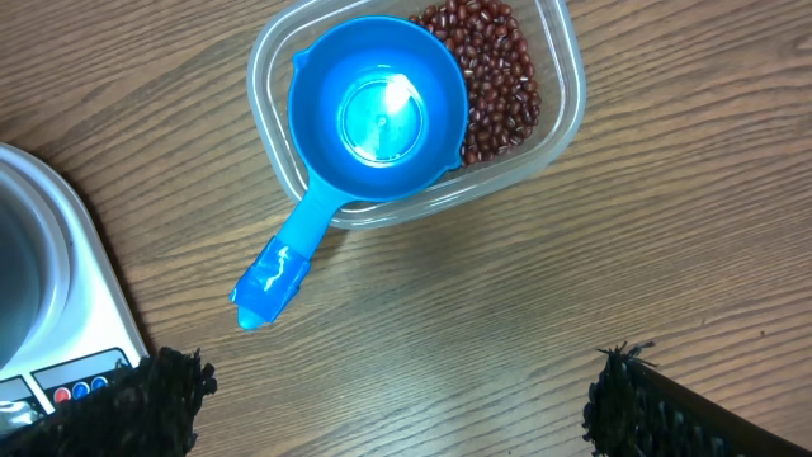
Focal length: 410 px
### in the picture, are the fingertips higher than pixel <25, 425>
Yes.

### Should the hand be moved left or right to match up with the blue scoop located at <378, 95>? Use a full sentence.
To grasp the blue scoop located at <378, 95>, the jaws have to slide left.

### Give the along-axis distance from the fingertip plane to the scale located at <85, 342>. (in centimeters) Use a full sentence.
Along where the gripper points, the separation between its tips and the scale located at <85, 342> is 14.4 centimeters.

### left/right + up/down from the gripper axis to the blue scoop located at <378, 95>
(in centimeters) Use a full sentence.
The sideways and vertical offset from the gripper's axis to the blue scoop located at <378, 95> is 1.4 centimeters left and 4.3 centimeters up.

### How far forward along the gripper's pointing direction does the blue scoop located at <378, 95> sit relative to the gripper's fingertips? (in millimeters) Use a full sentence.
Moving straight along its axis, the tool tip reaches the level of the blue scoop located at <378, 95> after 159 millimeters.

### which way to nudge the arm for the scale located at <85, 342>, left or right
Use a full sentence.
Relative to the gripper, the scale located at <85, 342> is on the left.

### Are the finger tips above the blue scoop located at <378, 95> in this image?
No.

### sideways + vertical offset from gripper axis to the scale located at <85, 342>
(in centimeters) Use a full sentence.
The in-plane displacement from the gripper axis to the scale located at <85, 342> amounts to 21.4 centimeters left and 11.4 centimeters down.

